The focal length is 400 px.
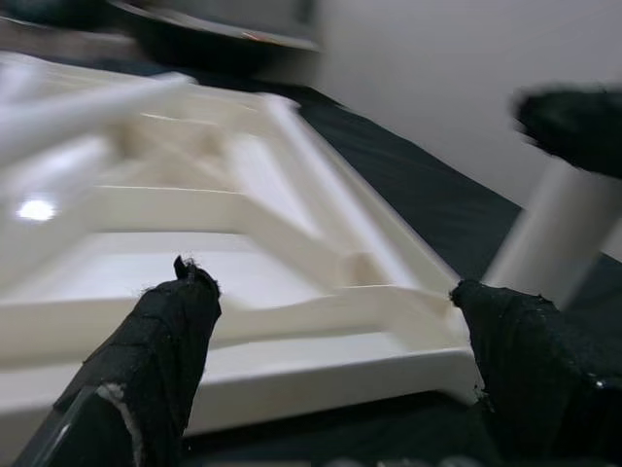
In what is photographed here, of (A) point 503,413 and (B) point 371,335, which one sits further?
(B) point 371,335

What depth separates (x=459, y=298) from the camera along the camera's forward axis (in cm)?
10.8

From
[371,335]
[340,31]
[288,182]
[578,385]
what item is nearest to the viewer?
[578,385]

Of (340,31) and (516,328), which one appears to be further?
(340,31)

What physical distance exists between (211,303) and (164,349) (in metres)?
0.028

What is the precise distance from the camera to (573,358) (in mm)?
65

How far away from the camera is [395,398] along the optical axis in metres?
0.192

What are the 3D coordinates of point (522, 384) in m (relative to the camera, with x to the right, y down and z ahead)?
(0.040, 0.029, 0.075)

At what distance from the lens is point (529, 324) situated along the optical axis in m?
0.077

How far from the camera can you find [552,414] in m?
0.067

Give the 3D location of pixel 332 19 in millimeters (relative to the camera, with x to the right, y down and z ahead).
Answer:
(39, -447, 827)

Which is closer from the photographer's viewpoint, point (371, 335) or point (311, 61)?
point (371, 335)

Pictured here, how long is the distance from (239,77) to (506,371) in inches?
32.58

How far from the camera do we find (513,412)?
0.255 feet

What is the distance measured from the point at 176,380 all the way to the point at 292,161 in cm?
34.2

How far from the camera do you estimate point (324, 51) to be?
2.793ft

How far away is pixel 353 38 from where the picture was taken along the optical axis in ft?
2.614

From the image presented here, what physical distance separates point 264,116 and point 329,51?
1.468ft

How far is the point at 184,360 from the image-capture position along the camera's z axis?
0.079 meters

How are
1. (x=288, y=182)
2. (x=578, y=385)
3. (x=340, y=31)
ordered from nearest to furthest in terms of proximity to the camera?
1. (x=578, y=385)
2. (x=288, y=182)
3. (x=340, y=31)

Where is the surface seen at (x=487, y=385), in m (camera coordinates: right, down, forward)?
(0.039, 0.035, 0.089)

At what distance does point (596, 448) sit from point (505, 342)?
0.075 ft
